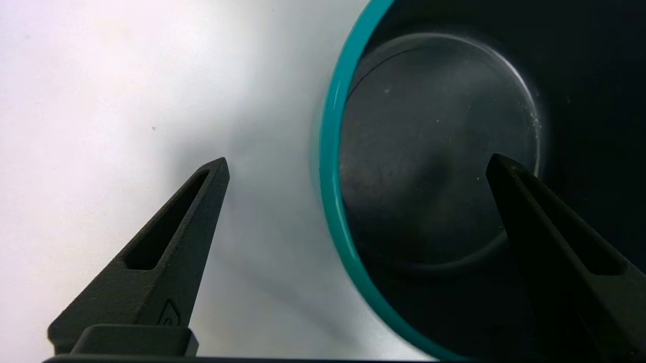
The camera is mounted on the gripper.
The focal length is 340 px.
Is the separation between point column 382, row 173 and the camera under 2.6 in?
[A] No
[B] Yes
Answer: [A]
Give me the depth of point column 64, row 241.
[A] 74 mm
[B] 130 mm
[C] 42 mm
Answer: [B]
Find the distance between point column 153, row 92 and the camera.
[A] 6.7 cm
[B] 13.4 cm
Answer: [B]
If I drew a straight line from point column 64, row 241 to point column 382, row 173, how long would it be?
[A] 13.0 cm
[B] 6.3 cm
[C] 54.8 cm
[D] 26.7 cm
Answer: [A]
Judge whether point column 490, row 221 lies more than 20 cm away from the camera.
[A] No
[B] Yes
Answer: [A]
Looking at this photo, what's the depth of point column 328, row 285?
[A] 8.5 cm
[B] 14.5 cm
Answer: [B]
